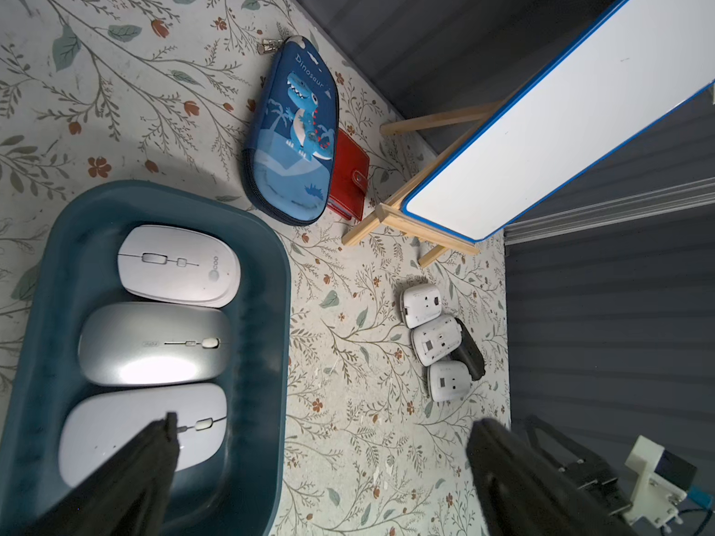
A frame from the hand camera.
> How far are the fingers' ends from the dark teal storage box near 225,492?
23.6cm
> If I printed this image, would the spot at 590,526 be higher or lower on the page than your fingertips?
Lower
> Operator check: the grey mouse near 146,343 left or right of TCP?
Left
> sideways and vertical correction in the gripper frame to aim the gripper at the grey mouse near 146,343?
Left: 12.6cm, then down: 6.5cm
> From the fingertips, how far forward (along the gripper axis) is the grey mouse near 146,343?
11.3cm
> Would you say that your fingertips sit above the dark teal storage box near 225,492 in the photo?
Yes
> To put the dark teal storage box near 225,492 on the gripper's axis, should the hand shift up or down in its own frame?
Down
